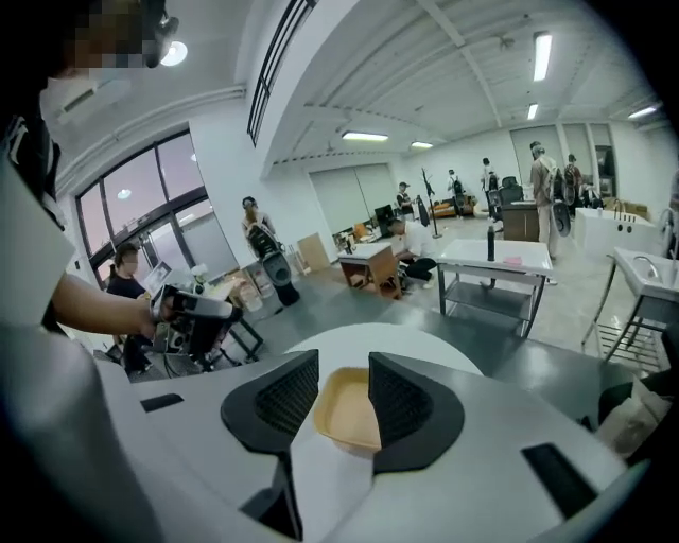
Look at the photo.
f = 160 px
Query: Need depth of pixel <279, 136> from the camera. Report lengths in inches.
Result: Roughly 70.4 in
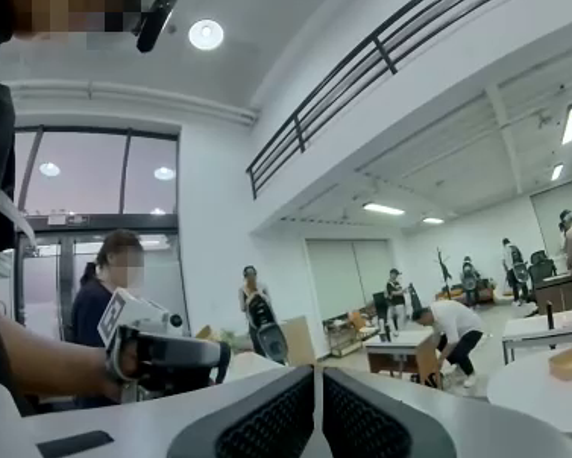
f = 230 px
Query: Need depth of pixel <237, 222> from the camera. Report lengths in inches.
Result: Roughly 160.6 in
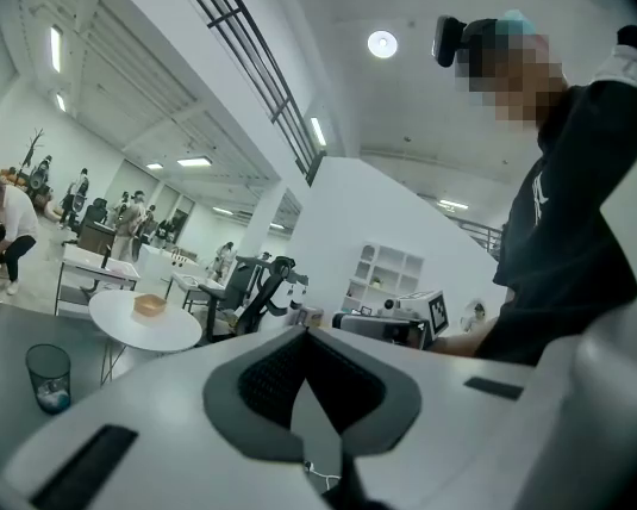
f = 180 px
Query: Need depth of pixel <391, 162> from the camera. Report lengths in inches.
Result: Roughly 223.2 in
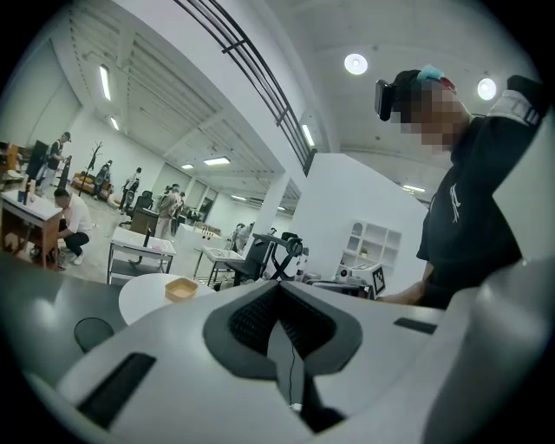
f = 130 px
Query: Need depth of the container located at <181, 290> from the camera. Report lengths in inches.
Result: Roughly 20.6 in
